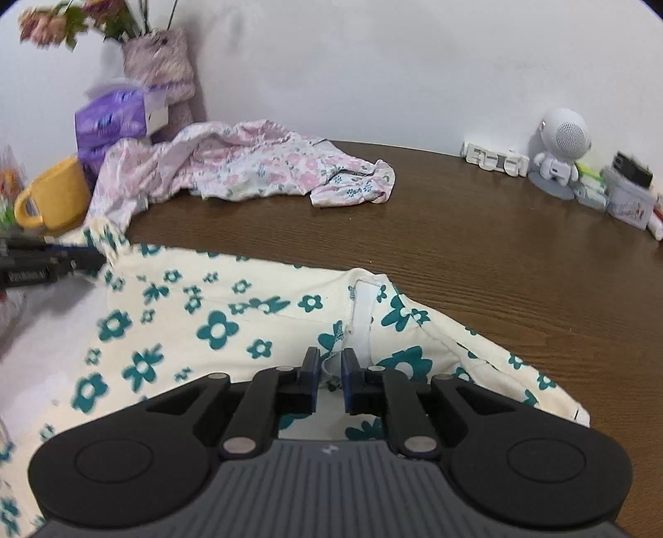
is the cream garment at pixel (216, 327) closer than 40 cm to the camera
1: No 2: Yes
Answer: 2: Yes
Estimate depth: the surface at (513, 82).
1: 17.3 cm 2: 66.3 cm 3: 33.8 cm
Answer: 3: 33.8 cm
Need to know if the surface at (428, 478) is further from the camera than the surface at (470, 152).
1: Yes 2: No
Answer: 2: No
